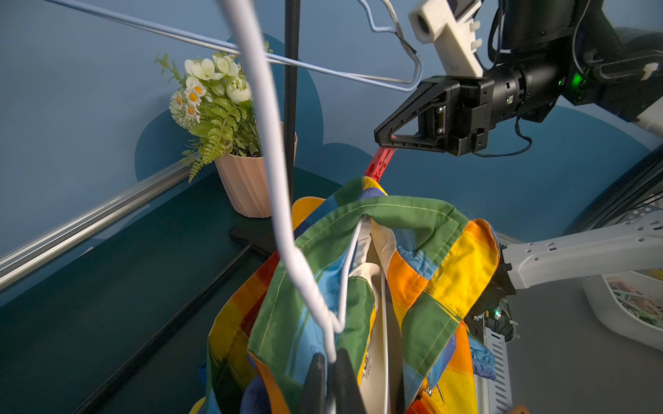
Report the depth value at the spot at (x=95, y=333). Approx. 369 millimeters.
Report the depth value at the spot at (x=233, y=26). Approx. 56 millimeters.
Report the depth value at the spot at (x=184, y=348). Approx. 379 millimeters.
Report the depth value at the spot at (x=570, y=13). Approx. 213 millimeters.
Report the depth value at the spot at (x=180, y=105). Approx. 355 millimeters.
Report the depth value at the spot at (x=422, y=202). Approx. 164 millimeters.
